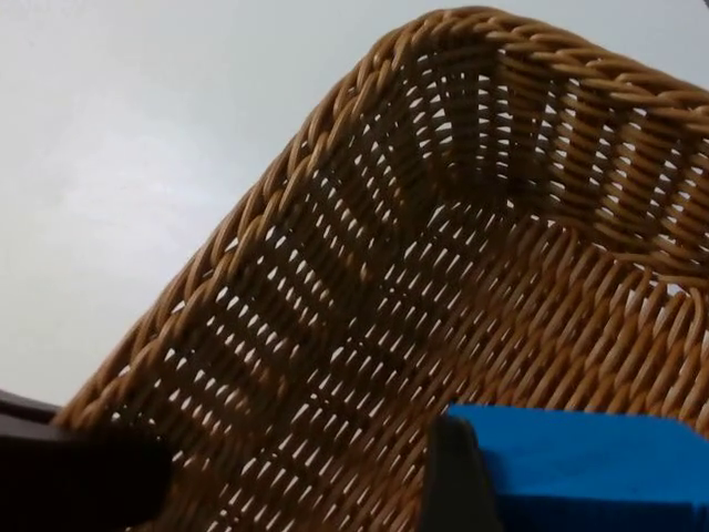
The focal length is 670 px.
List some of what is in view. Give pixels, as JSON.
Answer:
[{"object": "blue cube", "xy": [588, 467]}]

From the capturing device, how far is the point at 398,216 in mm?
272

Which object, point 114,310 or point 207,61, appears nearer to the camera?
point 114,310

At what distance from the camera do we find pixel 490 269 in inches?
10.96

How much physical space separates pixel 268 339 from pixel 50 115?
1.151 ft

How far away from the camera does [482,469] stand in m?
0.096

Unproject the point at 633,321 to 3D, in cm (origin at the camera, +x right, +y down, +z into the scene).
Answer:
(10.6, 1.4, 25.9)

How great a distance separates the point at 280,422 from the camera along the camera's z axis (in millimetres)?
250

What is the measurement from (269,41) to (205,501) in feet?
1.178

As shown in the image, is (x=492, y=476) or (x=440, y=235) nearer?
(x=492, y=476)

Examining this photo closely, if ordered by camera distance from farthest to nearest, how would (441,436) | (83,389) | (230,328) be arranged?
(230,328) → (83,389) → (441,436)

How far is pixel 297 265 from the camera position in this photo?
0.774 feet

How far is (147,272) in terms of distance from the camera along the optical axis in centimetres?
42.3

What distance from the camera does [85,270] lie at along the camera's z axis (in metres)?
0.432

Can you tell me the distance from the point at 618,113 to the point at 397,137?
76mm

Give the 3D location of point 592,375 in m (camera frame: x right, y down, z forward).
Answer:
(0.089, 0.033, 0.252)

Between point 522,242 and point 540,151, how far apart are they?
4.0cm

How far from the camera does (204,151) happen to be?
0.457 m
